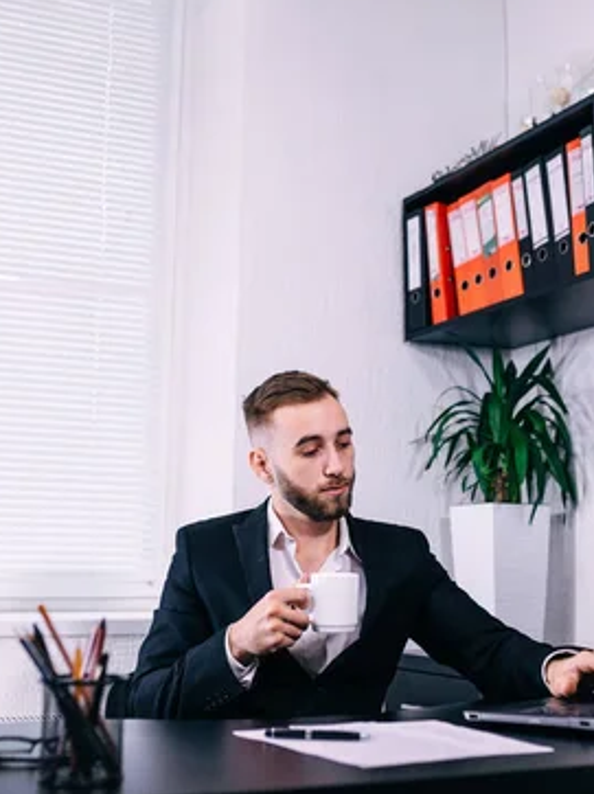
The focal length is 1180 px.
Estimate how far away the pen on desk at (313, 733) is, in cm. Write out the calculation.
Edges: (264, 732), (362, 736)
True span ≈ 10.8 cm
Span in pixels = √((362 − 264)² + (736 − 732)²) = 98 px
Distance = focal length × true span ÷ span in pixels = 1180 × 10.8 ÷ 98 = 130.0 cm
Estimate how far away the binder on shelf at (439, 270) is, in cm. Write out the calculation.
Edges: (435, 202), (443, 322)
True span ≈ 30.5 cm
Span in pixels = √((443 − 435)² + (322 − 202)²) = 120 px
Distance = focal length × true span ÷ span in pixels = 1180 × 30.5 ÷ 120 = 299.9 cm
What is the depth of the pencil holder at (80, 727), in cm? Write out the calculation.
Edges: (73, 680), (74, 793)
True span ≈ 10.2 cm
Span in pixels = √((74 − 73)² + (793 − 680)²) = 113 px
Distance = focal length × true span ÷ span in pixels = 1180 × 10.2 ÷ 113 = 106.5 cm
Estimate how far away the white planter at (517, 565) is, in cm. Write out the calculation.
Edges: (541, 506), (541, 641)
True span ≈ 30.8 cm
Span in pixels = 641 − 506 = 135 px
Distance = focal length × true span ÷ span in pixels = 1180 × 30.8 ÷ 135 = 269.2 cm
